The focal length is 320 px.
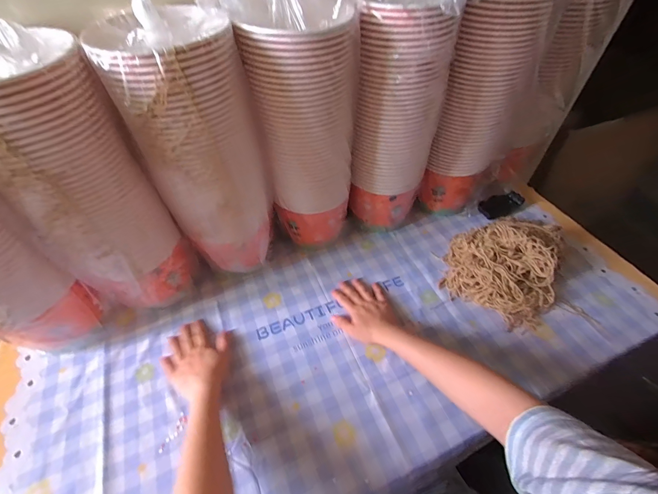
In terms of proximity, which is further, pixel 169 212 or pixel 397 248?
pixel 397 248

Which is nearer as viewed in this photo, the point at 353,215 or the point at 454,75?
the point at 454,75

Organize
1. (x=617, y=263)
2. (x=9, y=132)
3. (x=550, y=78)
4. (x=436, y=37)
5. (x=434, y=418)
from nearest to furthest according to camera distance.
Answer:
(x=9, y=132) → (x=436, y=37) → (x=434, y=418) → (x=550, y=78) → (x=617, y=263)

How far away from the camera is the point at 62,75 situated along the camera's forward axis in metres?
0.33

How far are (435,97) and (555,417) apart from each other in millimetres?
455

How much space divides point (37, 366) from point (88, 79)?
0.52 m

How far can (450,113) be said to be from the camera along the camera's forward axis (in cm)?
57.6

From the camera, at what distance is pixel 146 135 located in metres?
0.40

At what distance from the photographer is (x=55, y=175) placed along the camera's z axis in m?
0.37

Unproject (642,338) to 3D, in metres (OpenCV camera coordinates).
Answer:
(0.576, 0.169, 0.586)

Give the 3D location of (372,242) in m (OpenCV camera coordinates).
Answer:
(0.100, -0.011, 0.733)

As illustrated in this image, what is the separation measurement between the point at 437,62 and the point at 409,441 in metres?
0.56

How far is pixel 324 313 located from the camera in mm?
618

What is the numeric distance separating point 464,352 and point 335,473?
288mm

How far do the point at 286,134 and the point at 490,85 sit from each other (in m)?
0.35

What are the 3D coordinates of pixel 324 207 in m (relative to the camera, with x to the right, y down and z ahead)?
(-0.008, -0.076, 0.619)

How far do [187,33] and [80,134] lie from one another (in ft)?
0.56

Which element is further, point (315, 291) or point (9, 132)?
point (315, 291)

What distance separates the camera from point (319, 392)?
0.53 metres

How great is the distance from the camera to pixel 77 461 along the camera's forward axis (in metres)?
0.47

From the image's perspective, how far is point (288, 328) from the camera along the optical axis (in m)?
0.60

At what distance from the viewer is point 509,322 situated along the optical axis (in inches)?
23.41

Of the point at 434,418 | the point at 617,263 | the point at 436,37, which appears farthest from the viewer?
the point at 617,263
